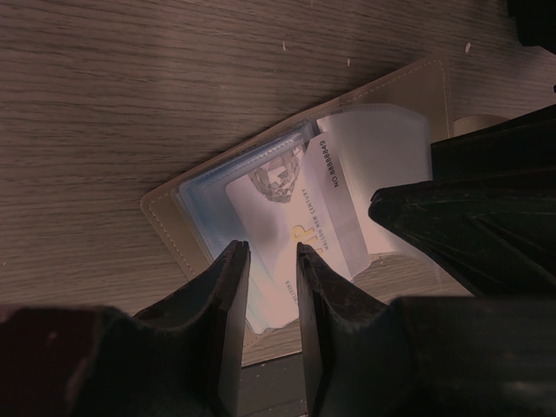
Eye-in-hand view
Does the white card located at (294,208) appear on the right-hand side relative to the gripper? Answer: Yes.
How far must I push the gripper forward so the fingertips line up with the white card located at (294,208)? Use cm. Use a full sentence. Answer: Only counting the approach direction, the white card located at (294,208) is forward of the fingertip plane by 2.2 centimetres.
